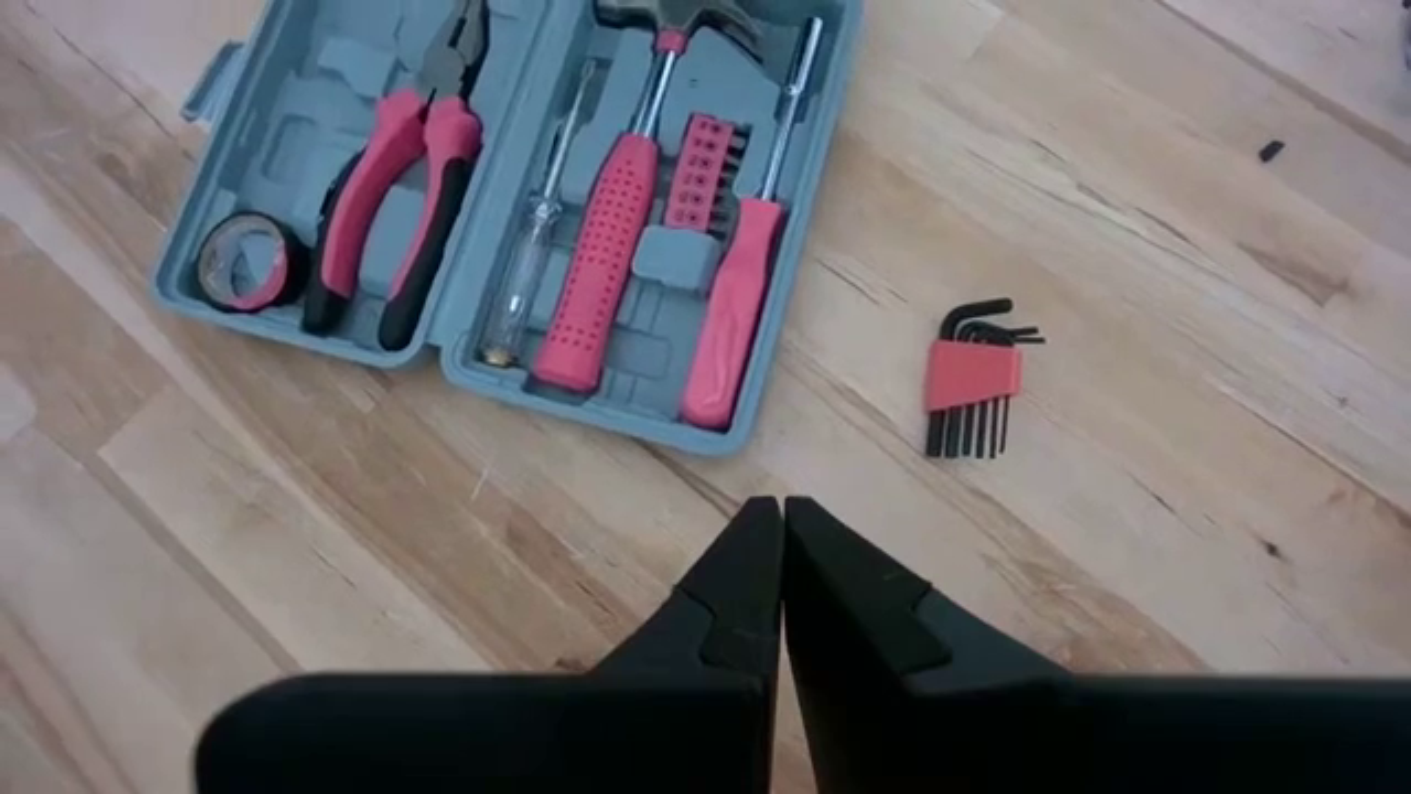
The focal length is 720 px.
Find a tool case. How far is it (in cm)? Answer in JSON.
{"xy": [292, 89], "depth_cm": 31.7}
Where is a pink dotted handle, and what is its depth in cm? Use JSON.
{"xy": [576, 349], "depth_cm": 26.9}
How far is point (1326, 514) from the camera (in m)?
0.257
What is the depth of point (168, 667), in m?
0.279
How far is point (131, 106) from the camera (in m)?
0.335
